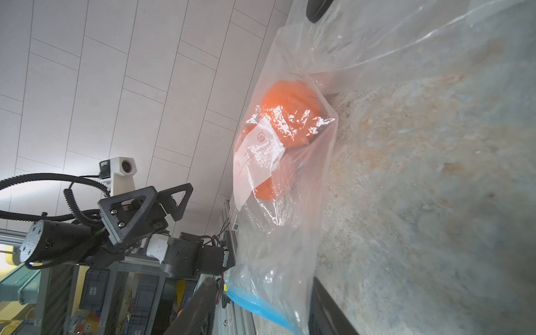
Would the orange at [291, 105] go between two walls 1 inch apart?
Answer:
no
